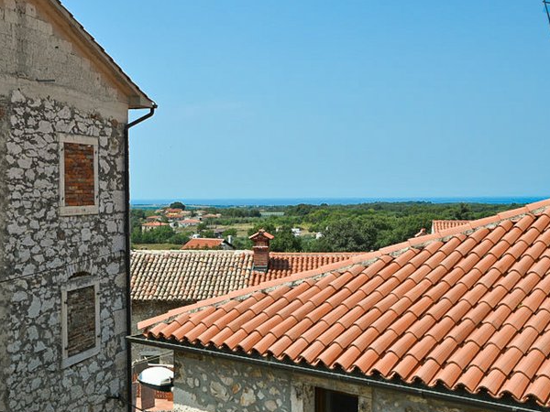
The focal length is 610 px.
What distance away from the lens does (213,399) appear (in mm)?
7031

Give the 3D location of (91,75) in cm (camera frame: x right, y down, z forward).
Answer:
(-323, -230, 1083)

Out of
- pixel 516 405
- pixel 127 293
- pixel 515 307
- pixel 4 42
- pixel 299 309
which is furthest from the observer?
pixel 127 293

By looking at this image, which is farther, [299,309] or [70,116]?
[70,116]

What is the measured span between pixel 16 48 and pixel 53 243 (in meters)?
3.05

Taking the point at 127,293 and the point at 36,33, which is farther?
the point at 127,293

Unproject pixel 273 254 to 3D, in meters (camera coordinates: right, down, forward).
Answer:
(-0.05, 2.22, 28.04)

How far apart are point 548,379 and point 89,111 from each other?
8.61 m

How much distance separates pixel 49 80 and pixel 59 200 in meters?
1.91

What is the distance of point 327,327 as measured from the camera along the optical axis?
257 inches

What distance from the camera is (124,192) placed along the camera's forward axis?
1152 centimetres

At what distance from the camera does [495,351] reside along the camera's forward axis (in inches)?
210

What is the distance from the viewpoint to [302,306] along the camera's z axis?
23.4 ft

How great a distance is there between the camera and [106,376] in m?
11.1

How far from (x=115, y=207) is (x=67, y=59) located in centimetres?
272

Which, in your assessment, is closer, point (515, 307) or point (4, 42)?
point (515, 307)

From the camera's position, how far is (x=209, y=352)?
681cm

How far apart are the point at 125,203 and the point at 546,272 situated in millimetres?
7758

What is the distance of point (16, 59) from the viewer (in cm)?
921

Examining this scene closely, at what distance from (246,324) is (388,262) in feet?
6.44

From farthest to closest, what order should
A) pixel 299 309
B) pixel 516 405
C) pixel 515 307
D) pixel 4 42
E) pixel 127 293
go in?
pixel 127 293 > pixel 4 42 > pixel 299 309 > pixel 515 307 > pixel 516 405

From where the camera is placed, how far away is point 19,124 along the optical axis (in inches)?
361

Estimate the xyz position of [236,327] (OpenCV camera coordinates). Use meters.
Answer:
(-0.44, 1.40, 7.02)
